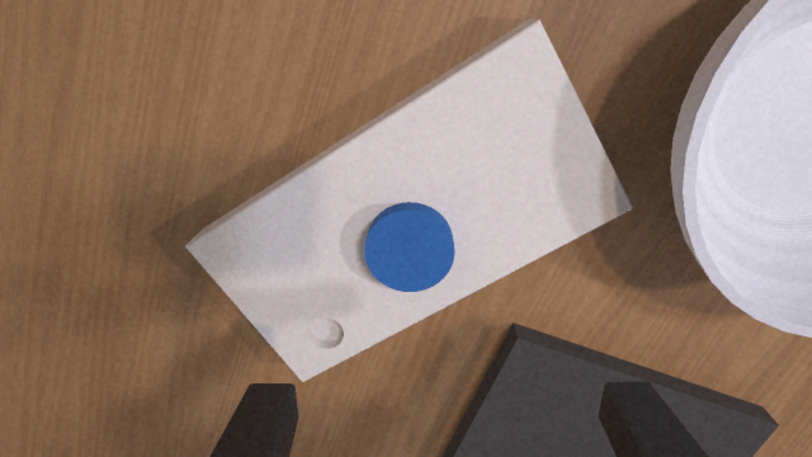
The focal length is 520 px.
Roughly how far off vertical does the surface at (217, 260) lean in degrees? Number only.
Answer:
90
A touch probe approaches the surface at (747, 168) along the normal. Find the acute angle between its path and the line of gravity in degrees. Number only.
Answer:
1
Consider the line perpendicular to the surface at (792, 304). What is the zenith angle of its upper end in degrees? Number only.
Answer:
72
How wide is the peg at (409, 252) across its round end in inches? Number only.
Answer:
1.1
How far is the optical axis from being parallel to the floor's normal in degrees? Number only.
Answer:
23
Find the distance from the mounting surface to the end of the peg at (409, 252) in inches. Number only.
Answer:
0.3
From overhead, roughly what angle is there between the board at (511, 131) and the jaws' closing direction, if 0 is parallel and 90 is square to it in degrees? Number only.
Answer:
32
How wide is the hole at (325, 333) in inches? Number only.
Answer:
0.5
